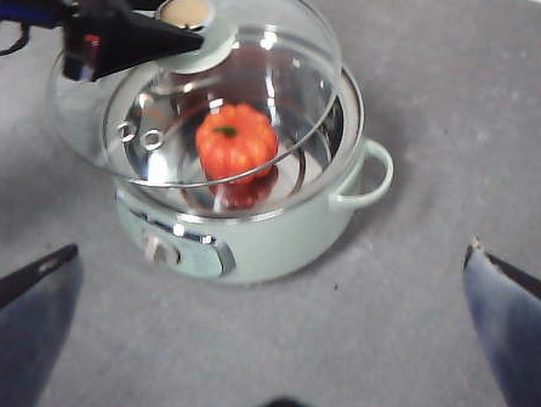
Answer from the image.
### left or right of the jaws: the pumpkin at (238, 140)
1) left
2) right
1

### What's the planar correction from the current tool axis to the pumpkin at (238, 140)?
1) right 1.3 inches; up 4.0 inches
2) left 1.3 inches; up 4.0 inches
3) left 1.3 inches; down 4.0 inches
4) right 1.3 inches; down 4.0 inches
3

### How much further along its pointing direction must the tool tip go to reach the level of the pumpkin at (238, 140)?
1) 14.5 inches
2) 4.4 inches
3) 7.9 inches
1

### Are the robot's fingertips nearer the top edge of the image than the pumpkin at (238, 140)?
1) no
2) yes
1

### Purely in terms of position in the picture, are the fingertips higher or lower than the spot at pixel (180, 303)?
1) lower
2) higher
2

